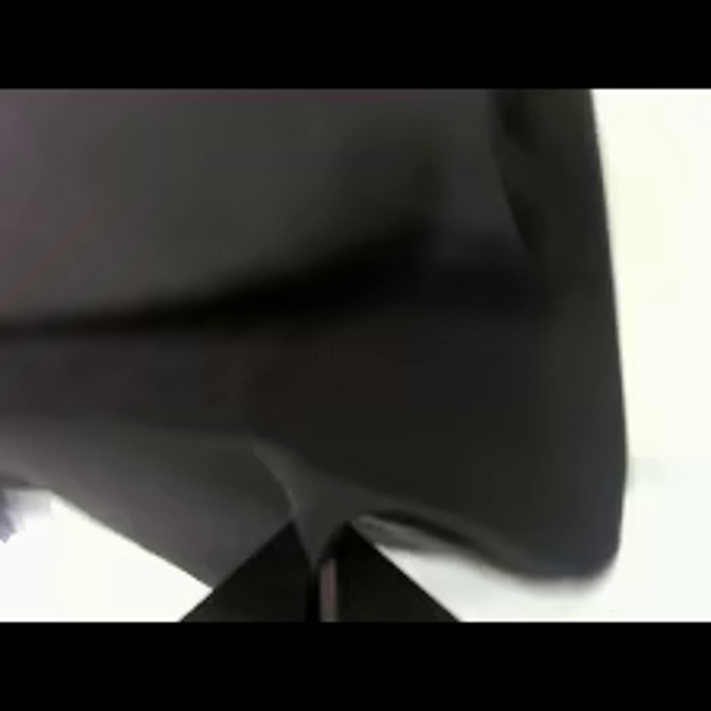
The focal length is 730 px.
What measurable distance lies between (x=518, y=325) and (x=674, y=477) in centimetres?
5.9

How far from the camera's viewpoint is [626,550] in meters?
0.216

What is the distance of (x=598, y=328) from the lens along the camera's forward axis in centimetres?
20.2

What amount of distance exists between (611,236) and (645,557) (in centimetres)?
9.3

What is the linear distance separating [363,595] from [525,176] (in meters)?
0.123

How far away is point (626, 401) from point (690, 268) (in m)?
0.040

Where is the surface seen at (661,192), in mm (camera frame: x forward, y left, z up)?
(179, -87, 50)

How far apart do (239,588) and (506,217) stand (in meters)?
0.127

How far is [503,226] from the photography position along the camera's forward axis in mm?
205

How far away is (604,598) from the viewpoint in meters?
0.226

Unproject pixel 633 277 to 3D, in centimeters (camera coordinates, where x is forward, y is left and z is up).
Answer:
(19.1, -8.5, 3.1)

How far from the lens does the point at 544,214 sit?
7.85 inches

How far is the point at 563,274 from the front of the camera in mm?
203

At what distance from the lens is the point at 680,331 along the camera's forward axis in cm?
18.6

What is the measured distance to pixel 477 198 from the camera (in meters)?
0.204

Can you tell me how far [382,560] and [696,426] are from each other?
9.4cm

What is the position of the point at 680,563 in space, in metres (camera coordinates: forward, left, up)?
(0.204, -0.104, -0.047)

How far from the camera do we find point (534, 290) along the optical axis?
0.207 meters
